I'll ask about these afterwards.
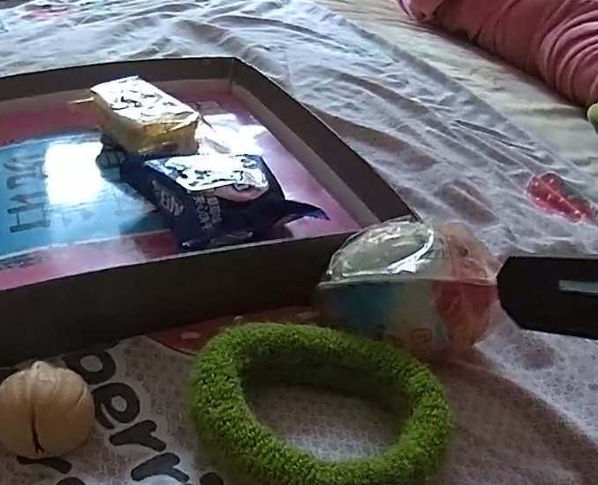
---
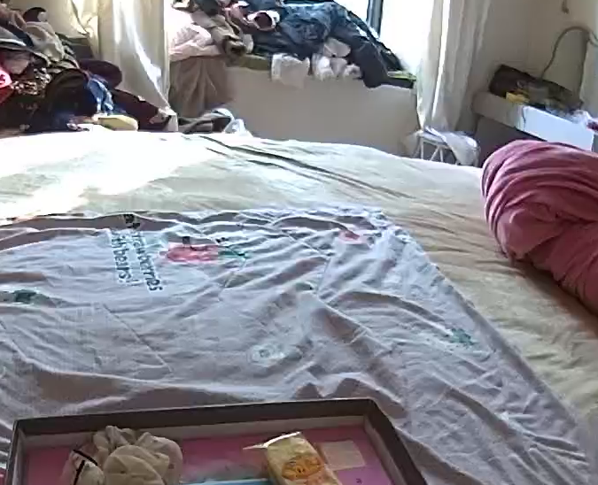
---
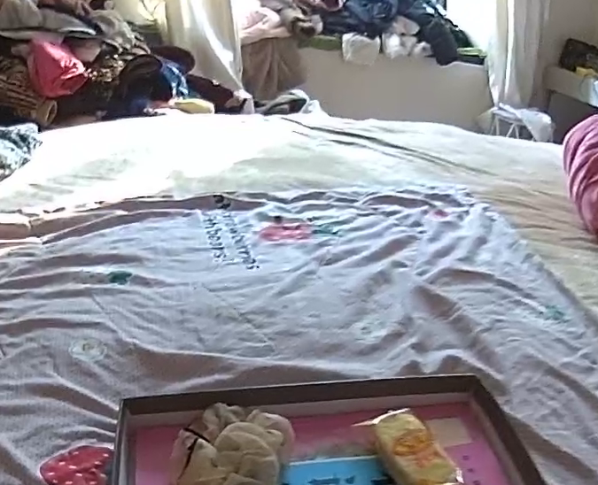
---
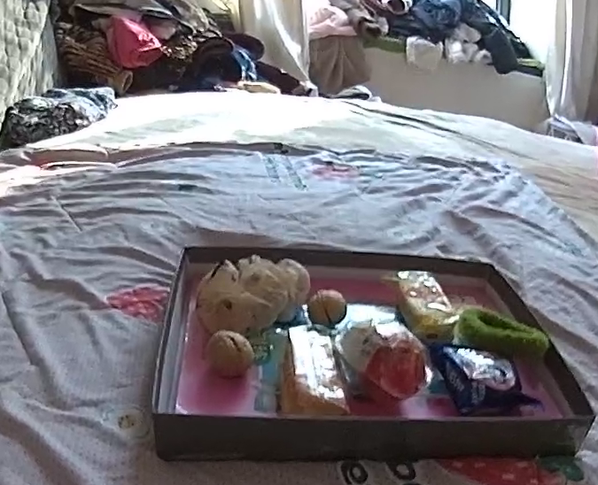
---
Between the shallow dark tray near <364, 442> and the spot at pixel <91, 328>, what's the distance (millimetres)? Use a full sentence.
The distance of the shallow dark tray near <364, 442> from the spot at pixel <91, 328> is about 241 mm.
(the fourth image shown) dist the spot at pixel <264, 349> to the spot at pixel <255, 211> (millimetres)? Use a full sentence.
Measured point to point, the spot at pixel <264, 349> and the spot at pixel <255, 211> are 272 mm apart.
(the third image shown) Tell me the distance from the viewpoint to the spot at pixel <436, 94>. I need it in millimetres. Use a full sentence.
The image puts the spot at pixel <436, 94> at a depth of 2869 mm.
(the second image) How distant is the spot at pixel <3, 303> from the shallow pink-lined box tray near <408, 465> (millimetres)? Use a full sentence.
The real-world distance between the shallow pink-lined box tray near <408, 465> and the spot at pixel <3, 303> is approximately 460 mm.
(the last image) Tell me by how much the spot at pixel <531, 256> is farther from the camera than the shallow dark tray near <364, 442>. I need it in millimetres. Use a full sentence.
The spot at pixel <531, 256> is farther from the camera than the shallow dark tray near <364, 442> by 329 mm.
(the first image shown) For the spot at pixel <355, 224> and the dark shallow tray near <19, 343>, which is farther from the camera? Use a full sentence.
Of the spot at pixel <355, 224> and the dark shallow tray near <19, 343>, the more distant from the viewpoint is the spot at pixel <355, 224>.
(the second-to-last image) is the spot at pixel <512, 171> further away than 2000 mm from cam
no
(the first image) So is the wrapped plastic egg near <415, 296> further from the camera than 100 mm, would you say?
yes
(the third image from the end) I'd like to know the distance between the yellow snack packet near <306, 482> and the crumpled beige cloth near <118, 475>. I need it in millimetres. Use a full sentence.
The real-world distance between the yellow snack packet near <306, 482> and the crumpled beige cloth near <118, 475> is approximately 135 mm.
